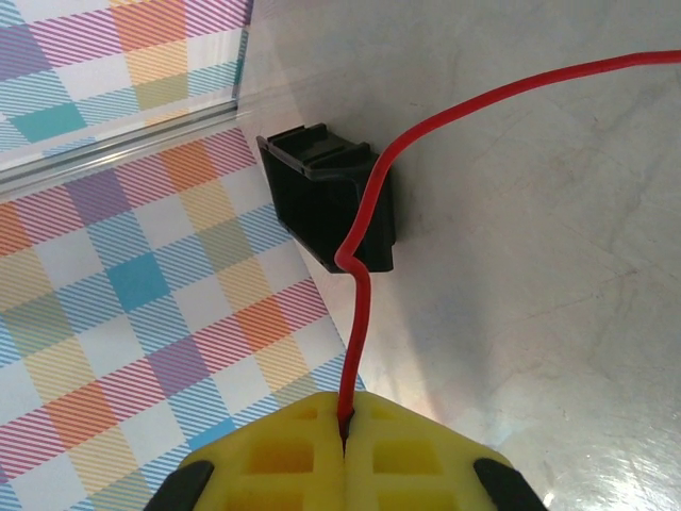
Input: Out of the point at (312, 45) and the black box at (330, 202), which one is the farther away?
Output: The black box at (330, 202).
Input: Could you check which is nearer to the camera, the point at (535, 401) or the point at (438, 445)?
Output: The point at (438, 445).
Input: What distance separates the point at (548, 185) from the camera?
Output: 26.1 cm.
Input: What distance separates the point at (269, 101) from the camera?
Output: 62.4 cm.
